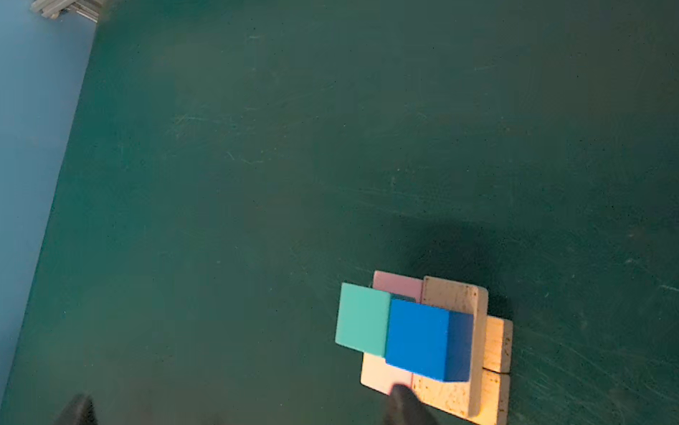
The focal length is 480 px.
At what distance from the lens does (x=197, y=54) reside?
0.51 m

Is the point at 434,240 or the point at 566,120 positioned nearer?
the point at 566,120

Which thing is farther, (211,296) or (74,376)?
(74,376)

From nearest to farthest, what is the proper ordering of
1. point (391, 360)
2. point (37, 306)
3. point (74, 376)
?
point (391, 360) → point (74, 376) → point (37, 306)

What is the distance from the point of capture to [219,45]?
485 mm

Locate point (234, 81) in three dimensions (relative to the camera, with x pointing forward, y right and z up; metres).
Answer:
(0.460, -0.104, 0.122)

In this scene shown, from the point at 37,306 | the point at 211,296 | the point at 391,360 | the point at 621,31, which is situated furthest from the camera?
the point at 37,306

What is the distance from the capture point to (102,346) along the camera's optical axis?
0.50 metres

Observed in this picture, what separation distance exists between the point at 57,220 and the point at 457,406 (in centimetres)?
58.2

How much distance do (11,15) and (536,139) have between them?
2.310 feet

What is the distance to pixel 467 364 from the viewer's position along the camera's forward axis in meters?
0.27

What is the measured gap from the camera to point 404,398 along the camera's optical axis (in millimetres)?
105

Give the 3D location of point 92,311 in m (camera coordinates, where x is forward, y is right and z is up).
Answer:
(0.528, -0.285, -0.108)

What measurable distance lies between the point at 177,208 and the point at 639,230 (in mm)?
361

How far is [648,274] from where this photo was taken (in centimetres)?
26.7

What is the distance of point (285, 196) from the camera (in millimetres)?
395

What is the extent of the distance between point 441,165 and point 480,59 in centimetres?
6.7

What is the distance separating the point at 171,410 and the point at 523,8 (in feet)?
1.29

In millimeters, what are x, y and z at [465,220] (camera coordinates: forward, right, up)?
(315, 70, -2)

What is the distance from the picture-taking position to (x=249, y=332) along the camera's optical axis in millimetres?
392

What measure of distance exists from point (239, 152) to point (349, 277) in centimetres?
15.7

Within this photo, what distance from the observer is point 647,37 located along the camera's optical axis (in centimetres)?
28.0
